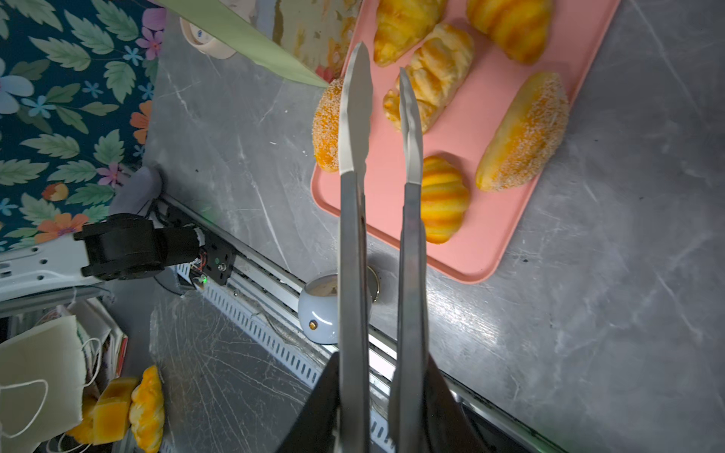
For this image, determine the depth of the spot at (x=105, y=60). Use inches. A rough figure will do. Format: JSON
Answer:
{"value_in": 20}
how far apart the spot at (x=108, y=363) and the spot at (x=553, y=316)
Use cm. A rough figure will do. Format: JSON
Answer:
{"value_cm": 91}
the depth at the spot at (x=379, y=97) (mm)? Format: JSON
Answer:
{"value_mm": 335}
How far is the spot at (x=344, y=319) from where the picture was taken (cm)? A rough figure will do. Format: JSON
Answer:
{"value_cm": 8}
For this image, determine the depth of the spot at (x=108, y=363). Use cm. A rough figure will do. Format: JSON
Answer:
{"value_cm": 60}
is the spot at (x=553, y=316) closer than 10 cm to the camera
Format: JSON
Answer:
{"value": false}
